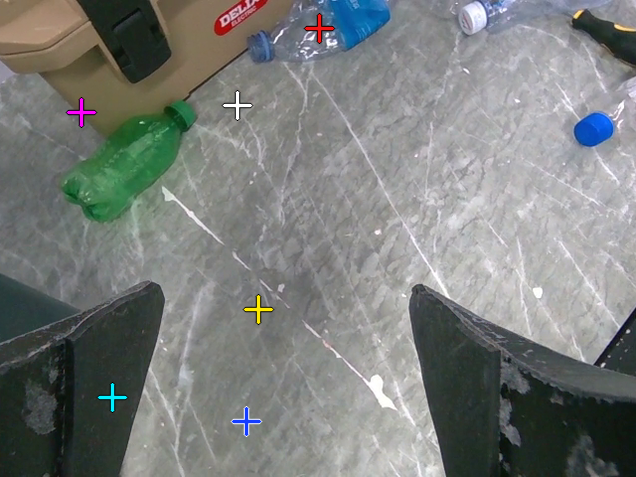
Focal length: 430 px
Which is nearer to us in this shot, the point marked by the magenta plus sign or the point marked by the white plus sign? point marked by the magenta plus sign
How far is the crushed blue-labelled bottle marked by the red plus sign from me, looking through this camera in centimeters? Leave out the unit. 50.5
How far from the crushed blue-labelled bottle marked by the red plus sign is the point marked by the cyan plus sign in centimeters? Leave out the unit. 49.3
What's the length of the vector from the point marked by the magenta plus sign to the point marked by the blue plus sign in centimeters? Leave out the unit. 33.2
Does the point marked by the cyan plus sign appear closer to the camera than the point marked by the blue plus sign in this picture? Yes
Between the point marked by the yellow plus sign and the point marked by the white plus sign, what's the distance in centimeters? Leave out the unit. 24.1
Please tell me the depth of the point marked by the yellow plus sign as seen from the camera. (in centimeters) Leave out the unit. 41.5
